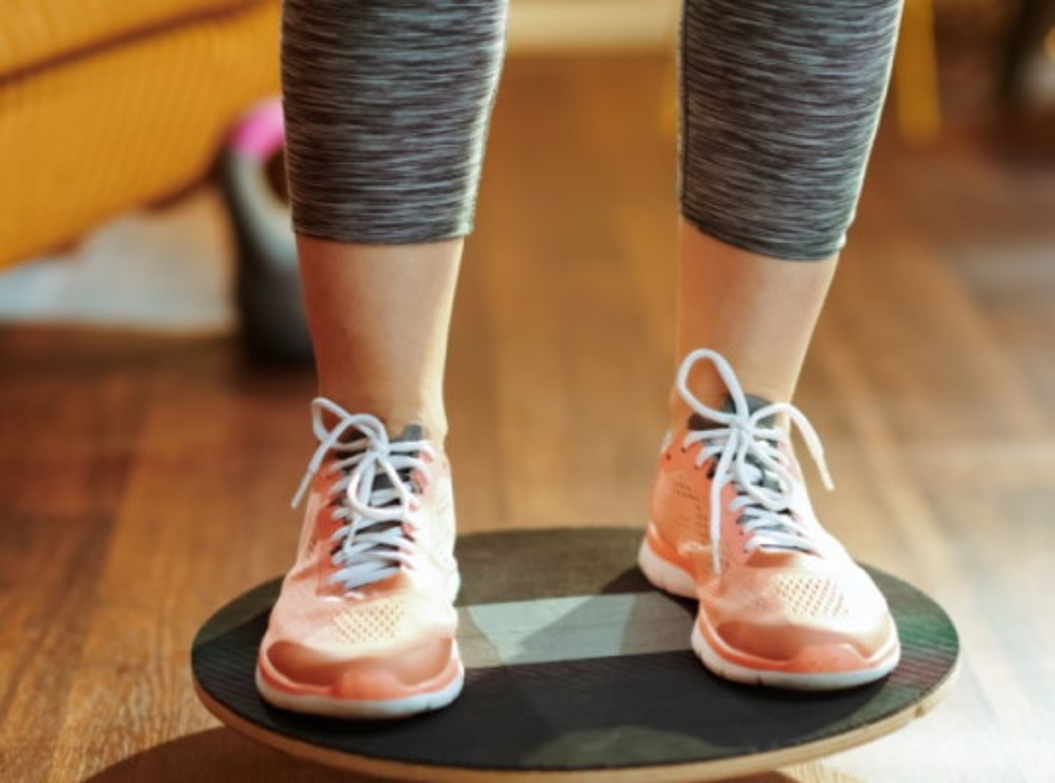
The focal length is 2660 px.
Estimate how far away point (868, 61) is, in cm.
127.7
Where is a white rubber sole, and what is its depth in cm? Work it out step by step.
Location: (742, 672)
Edge pixels: (639, 566), (866, 684)
Size in pixels = √((866 - 639)² + (684 - 566)²) = 256 px
Physical size ≈ 13.2 cm
Distance from the camera = focal length · physical size / size in pixels = 2660 · 13.2 / 256 = 137.2 cm
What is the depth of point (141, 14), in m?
1.768
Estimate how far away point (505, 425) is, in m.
1.799
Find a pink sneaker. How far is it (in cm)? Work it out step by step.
Location: (760, 552)
Edge pixels: (678, 376), (826, 686)
Size in pixels = √((826 - 678)² + (686 - 376)²) = 344 px
Physical size ≈ 16.8 cm
Distance from the camera = focal length · physical size / size in pixels = 2660 · 16.8 / 344 = 129.9 cm
